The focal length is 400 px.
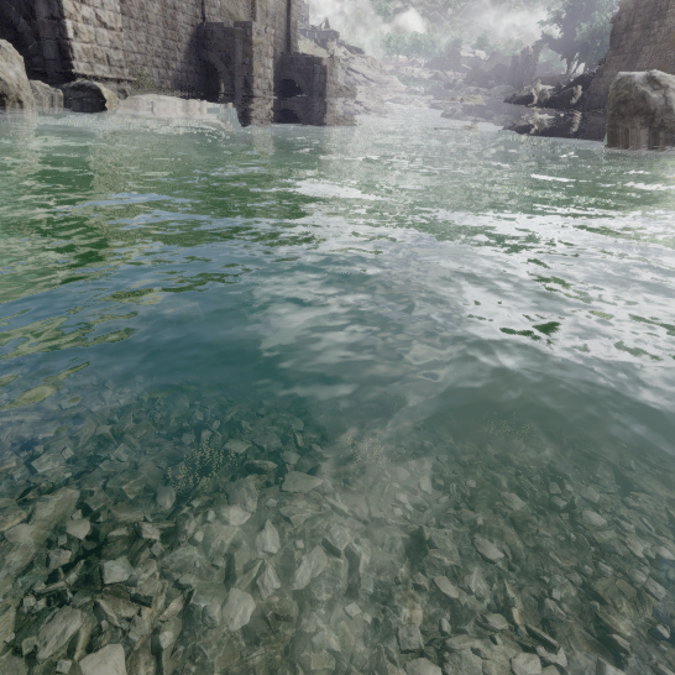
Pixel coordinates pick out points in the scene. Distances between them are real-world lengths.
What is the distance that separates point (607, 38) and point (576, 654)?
7290cm

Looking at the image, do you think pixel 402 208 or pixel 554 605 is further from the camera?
pixel 402 208

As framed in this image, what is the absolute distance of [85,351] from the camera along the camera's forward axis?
3289 mm

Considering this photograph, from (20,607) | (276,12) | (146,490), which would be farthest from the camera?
(276,12)

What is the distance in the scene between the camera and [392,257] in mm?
6489

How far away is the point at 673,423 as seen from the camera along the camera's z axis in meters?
3.50

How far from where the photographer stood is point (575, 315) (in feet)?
17.5

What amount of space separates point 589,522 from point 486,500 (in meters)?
0.61

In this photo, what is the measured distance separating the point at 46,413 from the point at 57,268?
7.82 ft

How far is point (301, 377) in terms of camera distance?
11.3 feet

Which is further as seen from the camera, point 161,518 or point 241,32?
point 241,32

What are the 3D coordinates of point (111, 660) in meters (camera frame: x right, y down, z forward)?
(-0.94, 1.34, 1.67)

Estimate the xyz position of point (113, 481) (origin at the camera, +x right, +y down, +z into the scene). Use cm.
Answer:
(-135, 86, 236)

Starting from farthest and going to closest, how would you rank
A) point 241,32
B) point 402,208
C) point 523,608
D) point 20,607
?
point 241,32 > point 402,208 > point 523,608 > point 20,607

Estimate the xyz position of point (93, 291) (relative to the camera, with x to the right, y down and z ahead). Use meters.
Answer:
(-2.59, -0.50, 4.05)

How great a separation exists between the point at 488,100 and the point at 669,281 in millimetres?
56890

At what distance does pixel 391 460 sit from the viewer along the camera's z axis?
9.17ft

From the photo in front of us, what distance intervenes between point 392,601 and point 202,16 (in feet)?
83.4

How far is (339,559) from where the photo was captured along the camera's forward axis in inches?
85.8

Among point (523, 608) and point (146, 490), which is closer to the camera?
point (523, 608)

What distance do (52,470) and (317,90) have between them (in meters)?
30.1

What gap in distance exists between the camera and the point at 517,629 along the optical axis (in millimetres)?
2002

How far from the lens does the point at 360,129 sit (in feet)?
75.3
